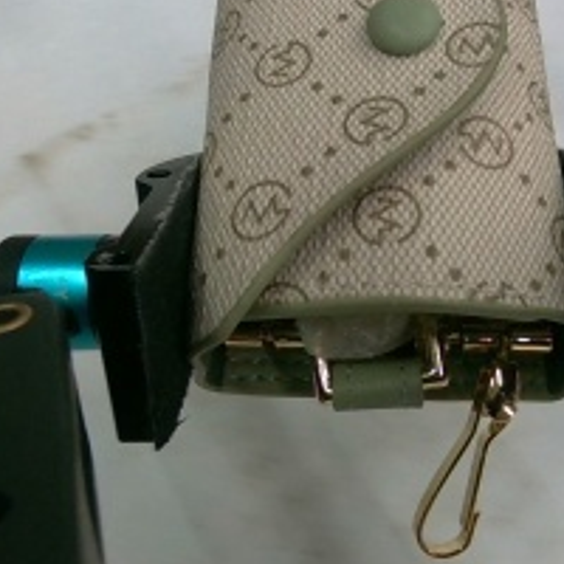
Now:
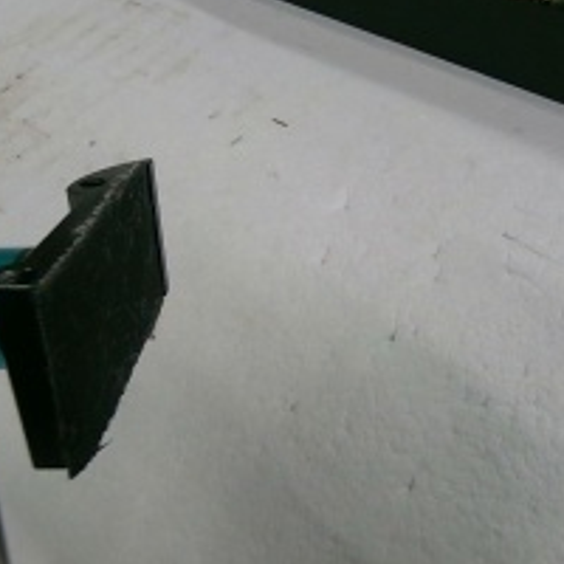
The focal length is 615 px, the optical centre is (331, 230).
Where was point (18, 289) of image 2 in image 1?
on the gripper
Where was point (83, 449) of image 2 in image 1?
on the gripper
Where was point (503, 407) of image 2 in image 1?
out of view
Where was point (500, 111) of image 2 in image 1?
out of view
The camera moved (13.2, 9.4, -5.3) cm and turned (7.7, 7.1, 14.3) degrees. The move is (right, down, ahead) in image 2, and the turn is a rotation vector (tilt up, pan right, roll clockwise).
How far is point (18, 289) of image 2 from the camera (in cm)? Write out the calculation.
Match in image 1: it moves with the camera, so can't triangulate
Depth by eye ≈ 6.5 cm
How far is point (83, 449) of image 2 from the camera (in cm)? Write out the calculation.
Match in image 1: it moves with the camera, so can't triangulate
Depth by eye ≈ 7.3 cm
